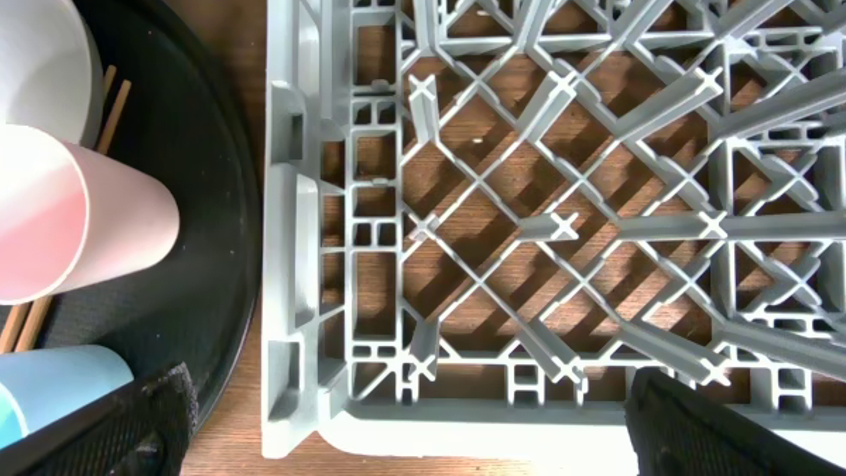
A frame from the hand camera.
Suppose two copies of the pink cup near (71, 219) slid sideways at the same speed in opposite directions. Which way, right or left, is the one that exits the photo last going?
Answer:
right
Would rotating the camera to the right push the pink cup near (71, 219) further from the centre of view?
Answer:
yes
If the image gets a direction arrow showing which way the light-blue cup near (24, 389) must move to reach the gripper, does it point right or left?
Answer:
right
